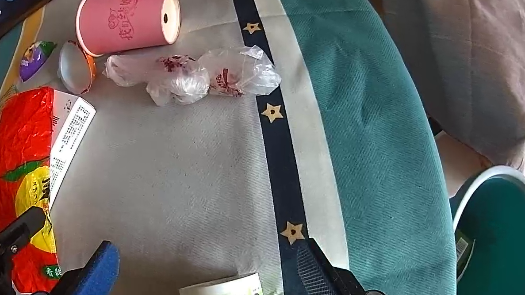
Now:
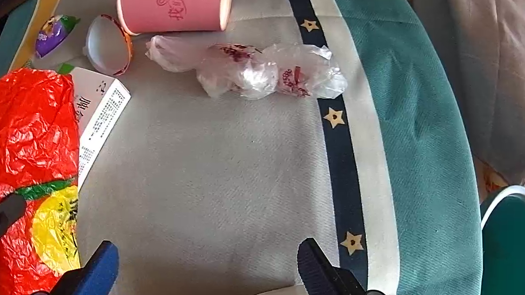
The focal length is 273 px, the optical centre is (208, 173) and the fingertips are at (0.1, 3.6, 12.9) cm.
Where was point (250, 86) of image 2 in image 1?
[184, 92]
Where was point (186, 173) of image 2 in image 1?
[139, 174]
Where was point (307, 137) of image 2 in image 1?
[245, 133]
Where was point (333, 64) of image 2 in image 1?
[263, 61]
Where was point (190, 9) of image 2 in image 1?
[137, 29]
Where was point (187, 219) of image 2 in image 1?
[140, 215]
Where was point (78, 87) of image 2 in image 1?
[55, 105]
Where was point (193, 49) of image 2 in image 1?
[141, 64]
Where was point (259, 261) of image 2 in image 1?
[201, 251]
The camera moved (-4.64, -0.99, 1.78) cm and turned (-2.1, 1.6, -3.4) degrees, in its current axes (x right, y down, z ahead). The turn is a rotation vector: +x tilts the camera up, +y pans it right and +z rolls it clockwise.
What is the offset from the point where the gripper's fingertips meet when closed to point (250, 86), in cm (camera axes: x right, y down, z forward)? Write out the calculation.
In image 1: (184, 92)
Lens distortion: small
Without the rotation = (184, 92) rotated by (2.1, -1.6, 3.4) degrees = (181, 79)
Disparity in x = 181 - 250 = -69 px
Pixels from centre = 181 - 208 = -27 px
Depth = (focal length × move right - pixels from centre × move ahead) / disparity = (273 × (-4.64) - (-27) × 1.78) / (-69) = (-1266.72 - (-48.06)) / (-69) = -1218.66 / (-69) = 17.7 cm
Right of the camera ≈ 2.9 cm
Down from the camera ≈ -5.9 cm
From the fingertips = (right, down, depth) - fingertips = (2.9, -5.9, 17.7) - (0.1, 3.6, 12.9) = (2.8, -9.5, 4.8) cm
Is that point where the fingertips would close? no
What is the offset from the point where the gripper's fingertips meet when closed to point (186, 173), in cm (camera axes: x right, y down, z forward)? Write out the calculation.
In image 1: (139, 174)
Lens distortion: small
Without the rotation = (139, 174) rotated by (2.1, -1.6, 3.4) degrees = (131, 160)
Disparity in x = 131 - 186 = -55 px
Pixels from centre = 131 - 208 = -77 px
Depth = (focal length × move right - pixels from centre × move ahead) / disparity = (273 × (-4.64) - (-77) × 1.78) / (-55) = (-1266.72 - (-137.06)) / (-55) = -1129.66 / (-55) = 20.5 cm
Right of the camera = (x - centre x) × depth / focal length = (186 - 208) × 20.5 / 273 = -1.7 cm
Down from the camera = (y - centre y) × depth / focal length = (173 - 173) × 20.5 / 273 = 0.0 cm
From the fingertips = (right, down, depth) - fingertips = (-1.7, 0.0, 20.5) - (0.1, 3.6, 12.9) = (-1.8, -3.6, 7.6) cm
Is that point where the fingertips would close? no
